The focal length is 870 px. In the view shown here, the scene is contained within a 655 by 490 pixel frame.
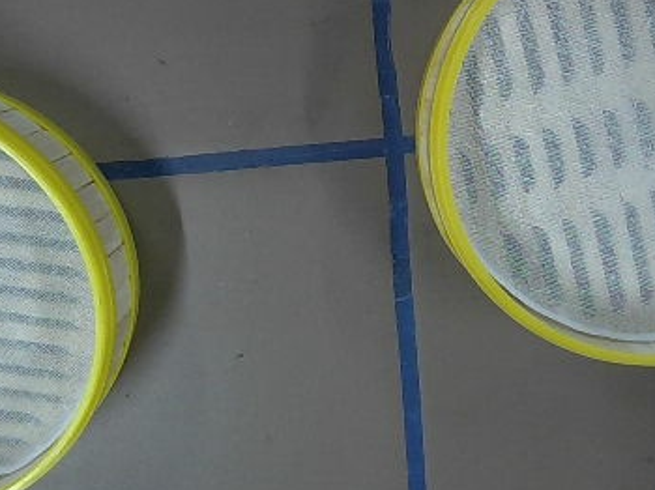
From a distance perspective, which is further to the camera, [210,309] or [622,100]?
[210,309]

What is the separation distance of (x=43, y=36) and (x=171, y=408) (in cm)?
21.6

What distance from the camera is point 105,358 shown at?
0.413m

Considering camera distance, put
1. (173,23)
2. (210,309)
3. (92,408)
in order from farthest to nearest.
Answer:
1. (210,309)
2. (173,23)
3. (92,408)

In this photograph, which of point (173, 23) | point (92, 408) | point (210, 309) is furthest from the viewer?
point (210, 309)

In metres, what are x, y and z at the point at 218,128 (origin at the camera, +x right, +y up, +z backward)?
(-0.059, 0.063, -0.464)

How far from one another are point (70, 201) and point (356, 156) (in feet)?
0.504

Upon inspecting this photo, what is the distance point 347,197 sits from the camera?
47.3 cm

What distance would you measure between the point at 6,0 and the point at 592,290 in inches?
13.54

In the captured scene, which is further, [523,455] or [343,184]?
[523,455]

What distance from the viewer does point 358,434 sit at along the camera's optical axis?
0.500m

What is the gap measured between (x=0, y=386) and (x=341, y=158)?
217 mm

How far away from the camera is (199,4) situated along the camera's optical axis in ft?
1.481

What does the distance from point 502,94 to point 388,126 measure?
0.207 ft

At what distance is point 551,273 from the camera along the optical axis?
0.460m

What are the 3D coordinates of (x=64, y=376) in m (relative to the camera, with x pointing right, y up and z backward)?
(-0.138, -0.069, -0.461)

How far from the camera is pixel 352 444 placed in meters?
0.501

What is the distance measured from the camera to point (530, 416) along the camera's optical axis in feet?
1.638

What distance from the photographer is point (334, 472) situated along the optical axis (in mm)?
505

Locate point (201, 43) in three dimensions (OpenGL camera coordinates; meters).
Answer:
(-0.067, 0.106, -0.455)

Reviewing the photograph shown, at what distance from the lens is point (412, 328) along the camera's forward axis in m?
0.489

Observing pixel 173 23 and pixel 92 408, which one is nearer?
pixel 92 408

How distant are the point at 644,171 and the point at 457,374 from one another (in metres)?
0.150
